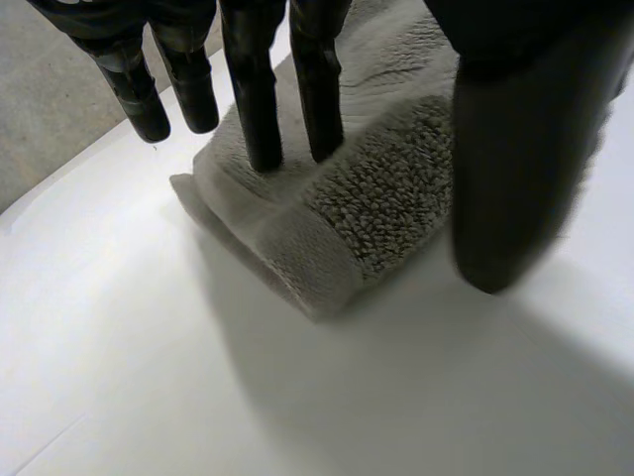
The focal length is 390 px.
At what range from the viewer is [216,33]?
594 millimetres

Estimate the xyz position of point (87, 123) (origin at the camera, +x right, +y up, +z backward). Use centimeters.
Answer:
(-33.9, 17.4, -56.9)

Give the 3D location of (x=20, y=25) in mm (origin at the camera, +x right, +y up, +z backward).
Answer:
(-378, 274, -491)

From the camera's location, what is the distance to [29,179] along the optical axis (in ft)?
1.851

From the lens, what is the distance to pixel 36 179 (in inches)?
22.34

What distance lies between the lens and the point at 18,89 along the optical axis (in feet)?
1.693

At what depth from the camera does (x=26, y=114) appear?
0.531 meters

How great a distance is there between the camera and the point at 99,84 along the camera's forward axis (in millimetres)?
554

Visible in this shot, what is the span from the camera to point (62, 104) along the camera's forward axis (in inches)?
21.47

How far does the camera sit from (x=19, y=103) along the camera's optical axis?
52.3cm

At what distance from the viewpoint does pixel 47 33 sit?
50.5 cm
